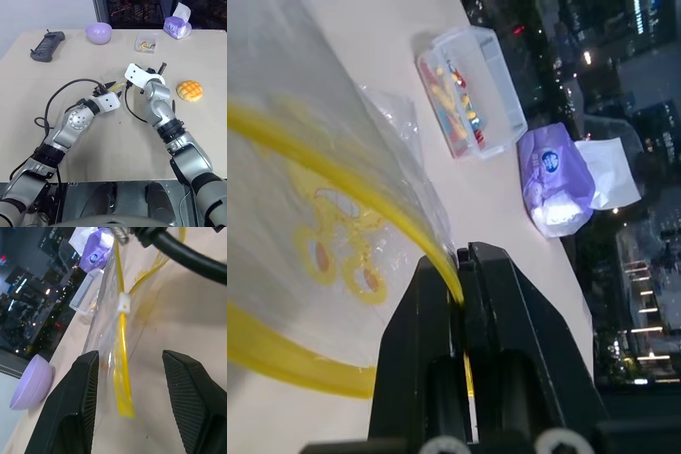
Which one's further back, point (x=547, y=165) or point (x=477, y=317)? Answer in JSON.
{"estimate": "point (x=547, y=165)"}
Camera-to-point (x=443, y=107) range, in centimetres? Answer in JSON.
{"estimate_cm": 33.8}
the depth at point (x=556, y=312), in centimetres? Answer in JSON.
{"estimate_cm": 6.9}
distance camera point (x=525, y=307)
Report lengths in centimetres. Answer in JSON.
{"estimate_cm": 6.8}
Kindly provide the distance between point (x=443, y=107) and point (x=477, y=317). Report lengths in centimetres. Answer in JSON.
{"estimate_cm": 29.7}
